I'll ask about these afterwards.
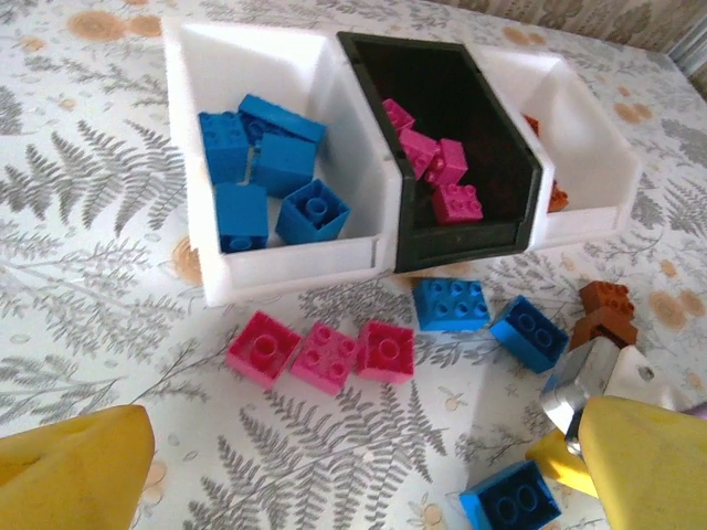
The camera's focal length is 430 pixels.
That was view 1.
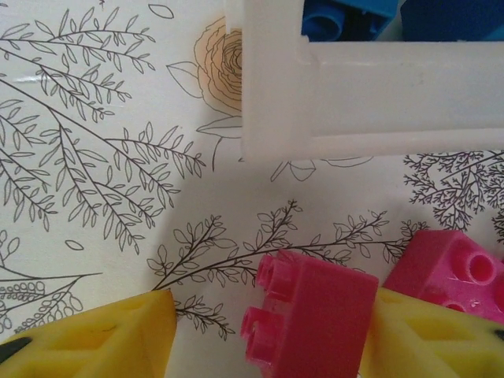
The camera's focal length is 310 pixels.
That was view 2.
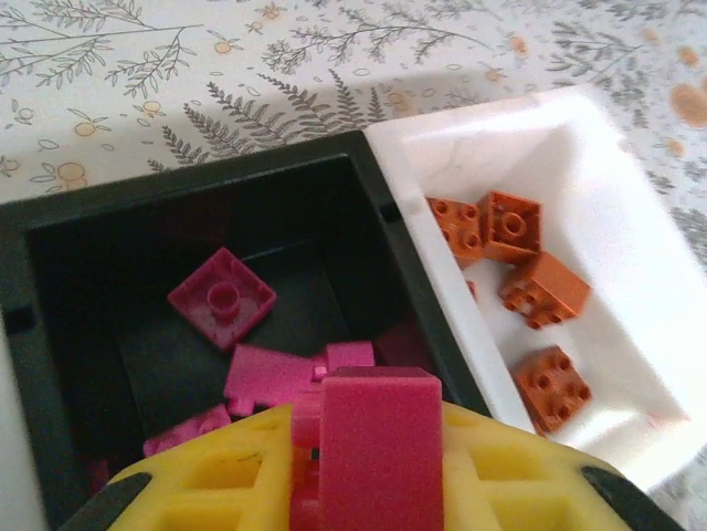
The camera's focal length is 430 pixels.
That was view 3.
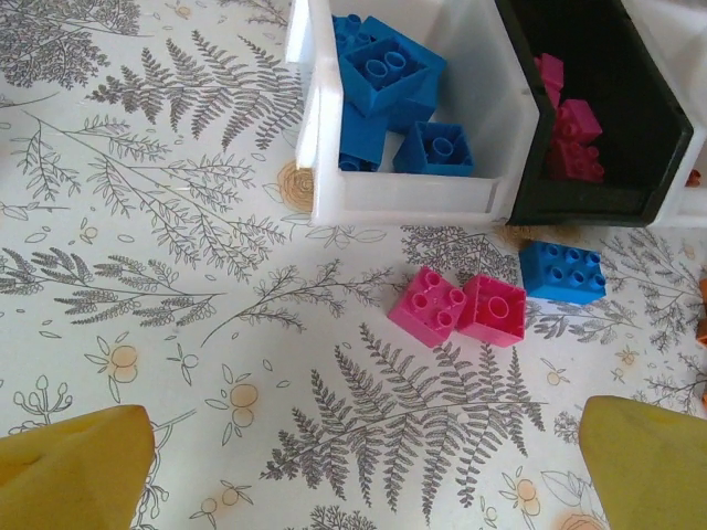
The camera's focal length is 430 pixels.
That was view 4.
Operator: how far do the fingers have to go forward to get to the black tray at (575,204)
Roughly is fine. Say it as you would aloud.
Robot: One hundred ninety-four millimetres
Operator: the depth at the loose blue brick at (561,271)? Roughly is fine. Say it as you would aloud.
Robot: Two hundred sixty-five millimetres
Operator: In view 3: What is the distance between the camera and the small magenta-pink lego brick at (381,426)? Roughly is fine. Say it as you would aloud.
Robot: Seventy-one millimetres
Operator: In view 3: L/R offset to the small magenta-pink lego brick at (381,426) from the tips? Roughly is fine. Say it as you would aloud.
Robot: Right two millimetres
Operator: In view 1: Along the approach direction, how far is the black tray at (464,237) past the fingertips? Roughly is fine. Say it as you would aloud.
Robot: Two hundred seventeen millimetres
